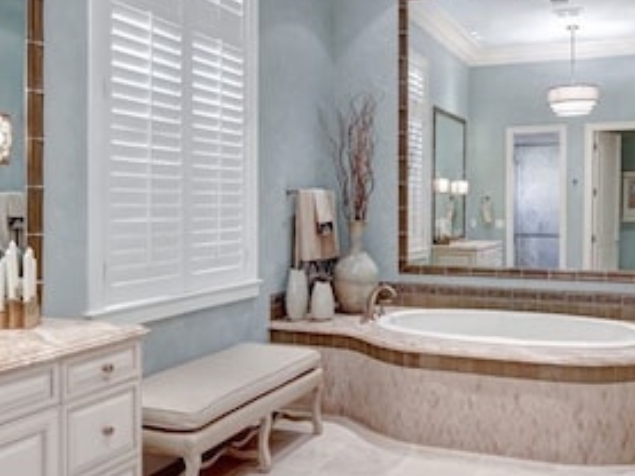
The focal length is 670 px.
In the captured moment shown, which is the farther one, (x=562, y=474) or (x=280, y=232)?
(x=280, y=232)

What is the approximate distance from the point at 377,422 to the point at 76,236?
1.87 metres

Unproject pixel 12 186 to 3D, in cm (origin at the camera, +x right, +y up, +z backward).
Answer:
(-108, 19, -258)

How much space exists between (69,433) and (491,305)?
2.77 metres

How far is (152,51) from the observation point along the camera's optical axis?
10.5 ft

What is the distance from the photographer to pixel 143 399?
285cm

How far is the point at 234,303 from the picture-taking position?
3.84 metres

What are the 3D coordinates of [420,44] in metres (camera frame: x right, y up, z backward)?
(0.72, 1.34, -4.54)

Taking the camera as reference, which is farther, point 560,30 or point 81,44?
point 560,30

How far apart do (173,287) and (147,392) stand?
59 centimetres

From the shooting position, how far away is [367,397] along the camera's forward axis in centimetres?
379

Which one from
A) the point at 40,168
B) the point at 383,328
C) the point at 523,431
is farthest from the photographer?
the point at 383,328

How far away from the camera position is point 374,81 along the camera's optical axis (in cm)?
459

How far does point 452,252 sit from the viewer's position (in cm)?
452

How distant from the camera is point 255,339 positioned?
4.02 meters

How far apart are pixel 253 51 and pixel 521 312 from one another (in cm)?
227

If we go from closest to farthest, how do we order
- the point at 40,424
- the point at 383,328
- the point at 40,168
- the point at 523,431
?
1. the point at 40,424
2. the point at 40,168
3. the point at 523,431
4. the point at 383,328

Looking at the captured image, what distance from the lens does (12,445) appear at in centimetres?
207

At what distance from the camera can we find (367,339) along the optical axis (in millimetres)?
3796

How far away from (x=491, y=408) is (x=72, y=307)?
2.01 meters

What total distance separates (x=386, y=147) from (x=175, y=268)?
1.82 metres

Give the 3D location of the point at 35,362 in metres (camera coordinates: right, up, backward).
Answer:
(-0.81, -0.36, -2.11)
